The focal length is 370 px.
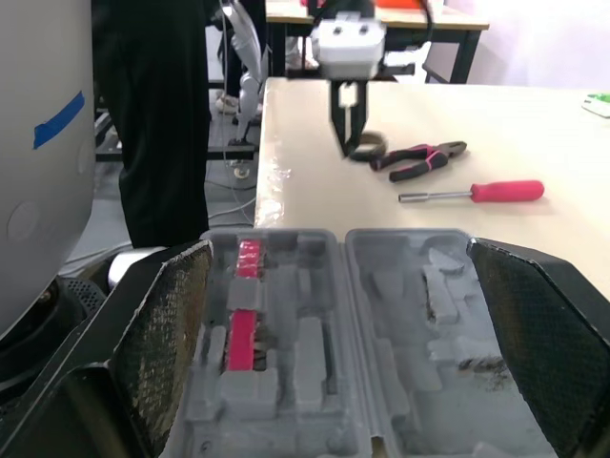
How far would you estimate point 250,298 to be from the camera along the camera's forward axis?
0.274m

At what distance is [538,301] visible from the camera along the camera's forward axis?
71 mm

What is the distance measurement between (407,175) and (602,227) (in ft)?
0.685

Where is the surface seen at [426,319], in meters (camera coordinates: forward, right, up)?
(0.277, 0.092, -0.068)

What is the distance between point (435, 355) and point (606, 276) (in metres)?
0.201

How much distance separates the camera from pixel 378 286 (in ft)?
0.982

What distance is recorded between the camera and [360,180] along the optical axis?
0.444 m

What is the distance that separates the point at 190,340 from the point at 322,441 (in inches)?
6.45

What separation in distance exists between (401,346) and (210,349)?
13.0 centimetres

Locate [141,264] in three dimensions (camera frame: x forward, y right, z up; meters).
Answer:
(0.072, -0.031, -0.007)

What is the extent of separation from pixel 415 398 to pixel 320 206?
22.2 centimetres

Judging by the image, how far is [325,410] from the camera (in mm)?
220

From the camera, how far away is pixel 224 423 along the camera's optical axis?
0.703 feet

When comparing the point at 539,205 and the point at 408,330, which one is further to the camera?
the point at 539,205

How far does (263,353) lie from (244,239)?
112mm

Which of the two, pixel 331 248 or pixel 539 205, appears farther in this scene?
pixel 539 205

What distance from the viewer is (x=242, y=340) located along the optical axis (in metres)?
0.247

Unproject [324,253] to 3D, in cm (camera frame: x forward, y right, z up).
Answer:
(32.8, 1.8, -2.2)

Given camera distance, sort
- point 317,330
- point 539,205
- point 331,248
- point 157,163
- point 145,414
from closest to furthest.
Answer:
point 145,414, point 317,330, point 331,248, point 539,205, point 157,163

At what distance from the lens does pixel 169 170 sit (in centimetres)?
86.9

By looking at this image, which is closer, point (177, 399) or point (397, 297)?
point (177, 399)

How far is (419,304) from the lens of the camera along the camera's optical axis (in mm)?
288

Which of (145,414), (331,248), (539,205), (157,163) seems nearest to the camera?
(145,414)
